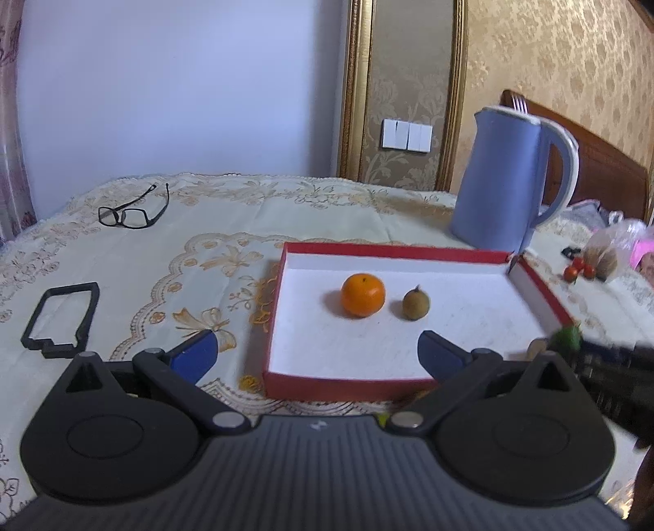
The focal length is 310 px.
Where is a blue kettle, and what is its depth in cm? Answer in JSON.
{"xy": [507, 180], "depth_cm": 38.8}
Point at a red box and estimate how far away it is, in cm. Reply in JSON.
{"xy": [348, 385], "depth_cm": 19.6}
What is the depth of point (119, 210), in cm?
49.4
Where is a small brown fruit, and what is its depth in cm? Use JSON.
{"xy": [416, 303], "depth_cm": 28.9}
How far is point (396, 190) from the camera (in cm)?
67.2
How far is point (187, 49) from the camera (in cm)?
73.3
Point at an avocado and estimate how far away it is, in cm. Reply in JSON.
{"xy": [567, 338], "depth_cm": 17.4}
